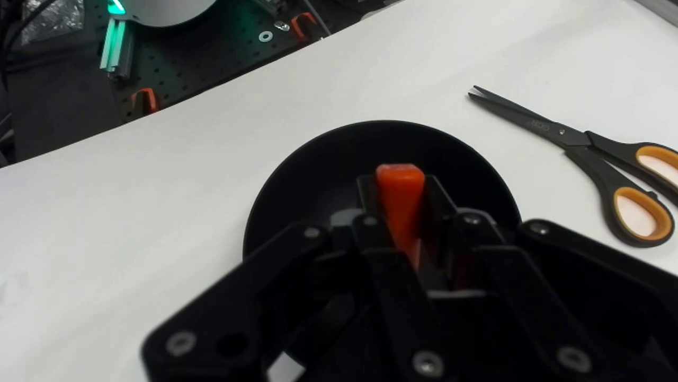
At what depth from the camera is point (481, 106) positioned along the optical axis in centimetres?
36.1

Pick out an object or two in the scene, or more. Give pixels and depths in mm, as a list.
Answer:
- whole scissors (575, 137): 323 mm
- dark board (195, 64): 492 mm

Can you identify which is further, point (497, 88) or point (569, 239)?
point (497, 88)

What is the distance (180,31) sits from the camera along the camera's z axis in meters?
0.531

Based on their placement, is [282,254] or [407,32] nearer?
[282,254]

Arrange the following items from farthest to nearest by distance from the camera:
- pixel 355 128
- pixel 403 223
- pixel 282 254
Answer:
pixel 355 128 → pixel 403 223 → pixel 282 254

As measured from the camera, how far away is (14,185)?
14.25 inches

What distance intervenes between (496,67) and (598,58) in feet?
0.295

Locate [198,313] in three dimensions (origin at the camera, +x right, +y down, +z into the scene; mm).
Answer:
(-33, 29, 89)

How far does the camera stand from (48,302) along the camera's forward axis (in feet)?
1.152

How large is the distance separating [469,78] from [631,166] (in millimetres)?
155

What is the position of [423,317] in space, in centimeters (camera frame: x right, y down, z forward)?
(1.7, 2.7, 8.0)

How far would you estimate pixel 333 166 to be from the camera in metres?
0.315

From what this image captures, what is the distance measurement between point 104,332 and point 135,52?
1.224ft

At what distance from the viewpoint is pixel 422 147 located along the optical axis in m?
0.296

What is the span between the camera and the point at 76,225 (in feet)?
1.210

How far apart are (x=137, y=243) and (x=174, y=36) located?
1.014ft

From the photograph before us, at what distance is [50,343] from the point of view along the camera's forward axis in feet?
1.108
